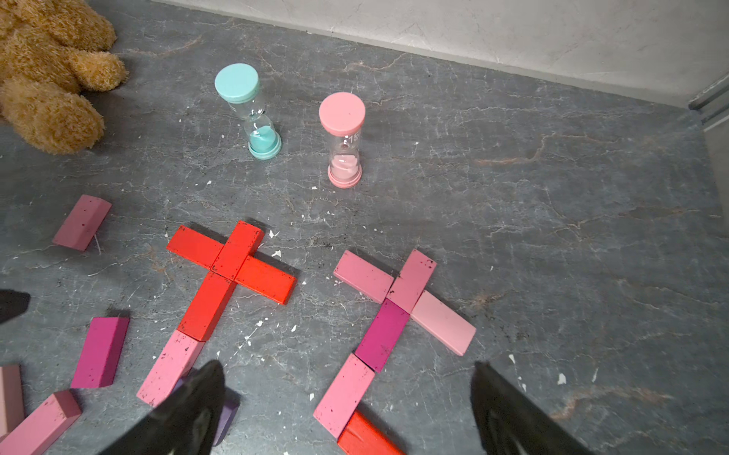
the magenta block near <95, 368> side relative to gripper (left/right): left
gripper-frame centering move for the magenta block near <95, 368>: left 247 millimetres, down 134 millimetres
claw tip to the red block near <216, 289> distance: 223 millimetres
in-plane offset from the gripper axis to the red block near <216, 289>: left 142 millimetres, down 86 millimetres
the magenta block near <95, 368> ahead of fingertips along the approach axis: 98 millimetres
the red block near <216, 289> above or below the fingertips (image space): above
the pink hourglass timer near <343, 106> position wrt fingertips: left 10 millimetres, up 76 millimetres, forward 202 millimetres
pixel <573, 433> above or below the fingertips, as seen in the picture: below
